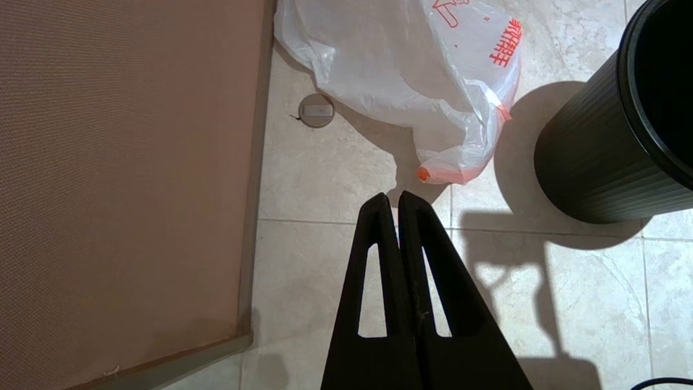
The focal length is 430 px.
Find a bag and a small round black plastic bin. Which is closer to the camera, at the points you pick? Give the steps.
Bag: at (406, 47), depth ~ 55.2 cm
Small round black plastic bin: at (659, 142), depth ~ 39.3 cm
Depths: 39.3 < 55.2
Closer: small round black plastic bin
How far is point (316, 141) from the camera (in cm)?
69.3
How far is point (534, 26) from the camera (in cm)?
75.1
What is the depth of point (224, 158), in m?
0.500
